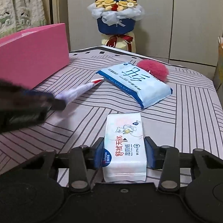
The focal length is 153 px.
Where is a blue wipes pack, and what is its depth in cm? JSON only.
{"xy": [136, 83], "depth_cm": 25.1}
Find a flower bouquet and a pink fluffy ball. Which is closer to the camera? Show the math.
Flower bouquet: at (116, 17), depth ≈ 62.1 cm
Pink fluffy ball: at (152, 67), depth ≈ 29.0 cm
Comparison: 29.0 < 62.1
Closer: pink fluffy ball
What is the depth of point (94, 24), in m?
0.908
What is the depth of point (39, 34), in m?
0.252
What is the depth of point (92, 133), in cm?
18.8
